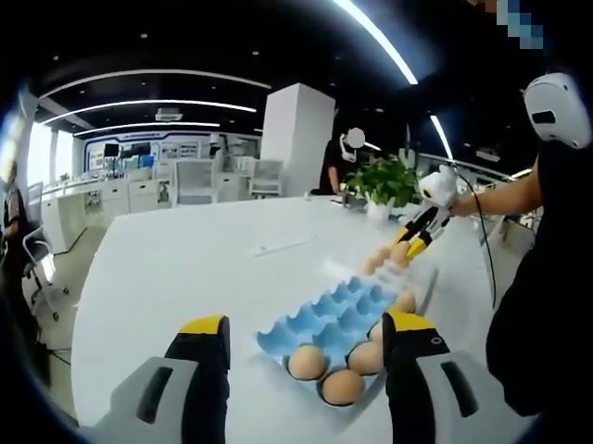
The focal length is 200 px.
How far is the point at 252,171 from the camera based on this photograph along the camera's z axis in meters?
2.906

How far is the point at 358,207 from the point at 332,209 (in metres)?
0.168

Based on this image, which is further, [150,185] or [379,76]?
[379,76]

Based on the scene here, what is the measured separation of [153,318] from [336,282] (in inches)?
14.22

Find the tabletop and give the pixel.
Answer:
[186, 268]

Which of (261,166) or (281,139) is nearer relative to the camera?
(261,166)

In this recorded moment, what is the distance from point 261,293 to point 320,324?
0.455 ft

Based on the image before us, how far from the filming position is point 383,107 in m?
3.748

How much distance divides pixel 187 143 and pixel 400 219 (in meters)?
8.036

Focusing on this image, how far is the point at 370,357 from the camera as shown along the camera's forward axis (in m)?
0.168

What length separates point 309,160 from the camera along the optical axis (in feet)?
11.639

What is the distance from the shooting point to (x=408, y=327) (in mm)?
79

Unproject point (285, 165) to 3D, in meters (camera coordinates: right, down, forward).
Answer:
(-0.308, -1.074, 3.417)

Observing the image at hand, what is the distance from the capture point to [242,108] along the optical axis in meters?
4.710

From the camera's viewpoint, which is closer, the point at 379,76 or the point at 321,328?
the point at 321,328

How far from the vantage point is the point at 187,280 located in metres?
0.334

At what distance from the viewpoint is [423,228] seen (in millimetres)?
398

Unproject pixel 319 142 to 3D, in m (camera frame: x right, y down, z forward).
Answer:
(0.314, -1.585, 3.564)
